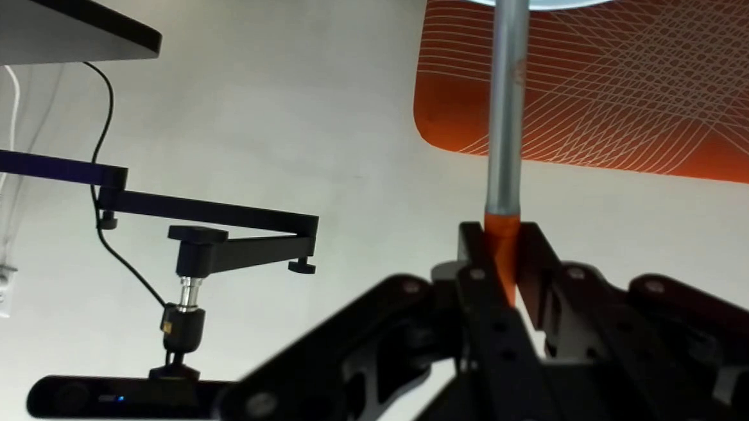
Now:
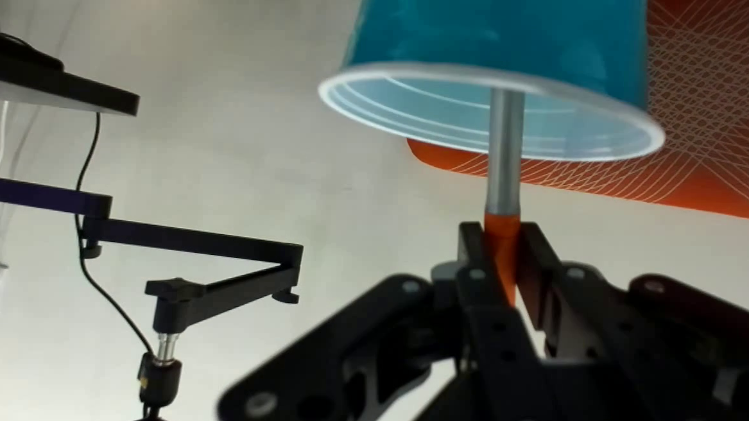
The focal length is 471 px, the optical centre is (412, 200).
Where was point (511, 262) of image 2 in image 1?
on the gripper
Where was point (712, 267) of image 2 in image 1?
[727, 240]
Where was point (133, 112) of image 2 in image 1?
[155, 51]
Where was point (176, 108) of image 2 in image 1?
[184, 105]
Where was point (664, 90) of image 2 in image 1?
[672, 58]
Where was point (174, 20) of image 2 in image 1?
[182, 20]
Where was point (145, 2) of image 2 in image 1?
[152, 4]
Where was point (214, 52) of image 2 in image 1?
[221, 50]
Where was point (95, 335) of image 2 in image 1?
[106, 336]
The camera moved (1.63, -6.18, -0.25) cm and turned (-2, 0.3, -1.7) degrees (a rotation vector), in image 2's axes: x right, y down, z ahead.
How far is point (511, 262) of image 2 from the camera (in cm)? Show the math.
In image 1: it moves with the camera, so can't triangulate
Depth by eye ≈ 16.2 cm
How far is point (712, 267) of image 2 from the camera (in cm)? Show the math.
In image 1: (727, 240)
Lens distortion: small
Without the rotation = (727, 240) rotated by (2, -0.3, 1.7) degrees = (722, 233)
Disparity in y = 233 − 267 = -34 px
Pixels from centre = 233 − 200 = 33 px
Depth = (focal length × move down − pixels from centre × move ahead) / disparity = (471 × (-6.18) − 33 × (-0.25)) / (-34) = (-2910.78 − (-8.25)) / (-34) = -2902.53 / (-34) = 85.4 cm
